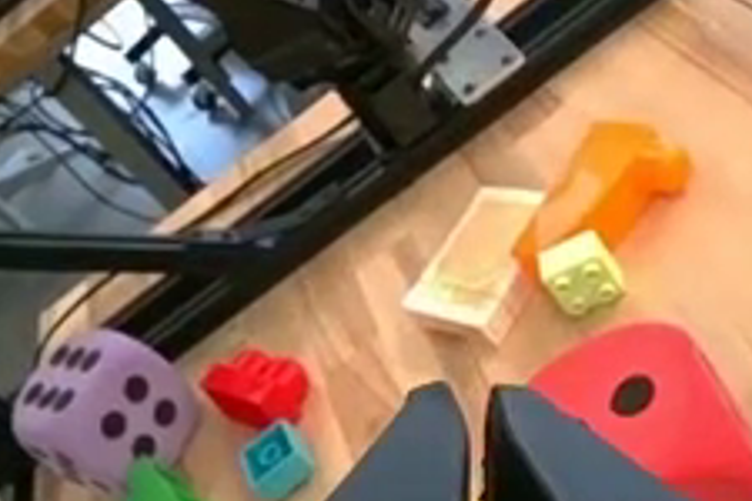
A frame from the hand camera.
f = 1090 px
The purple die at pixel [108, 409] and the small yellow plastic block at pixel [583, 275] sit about 29.0 centimeters from each other.
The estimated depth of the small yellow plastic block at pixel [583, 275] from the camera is 54.1 centimeters.
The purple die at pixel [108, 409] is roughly 10.1 centimeters across.
